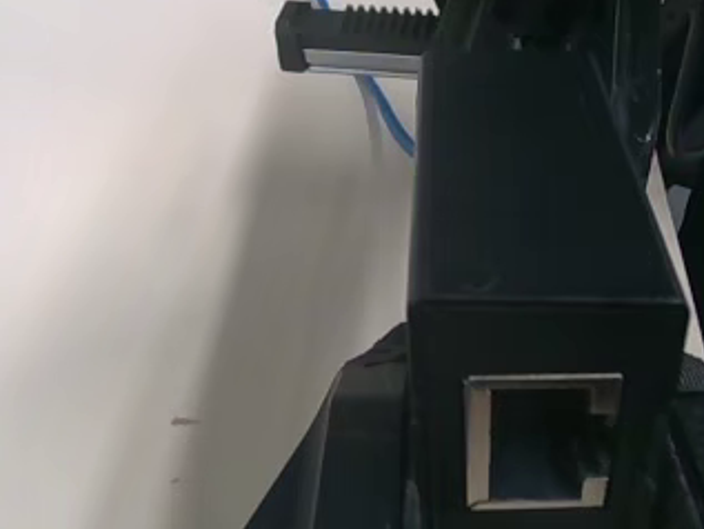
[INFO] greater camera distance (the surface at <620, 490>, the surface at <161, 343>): The surface at <161, 343>
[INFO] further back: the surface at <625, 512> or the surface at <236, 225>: The surface at <236, 225>
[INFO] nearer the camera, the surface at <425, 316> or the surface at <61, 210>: The surface at <425, 316>
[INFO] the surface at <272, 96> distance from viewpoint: 14 inches
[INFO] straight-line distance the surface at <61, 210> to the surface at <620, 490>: 9 inches
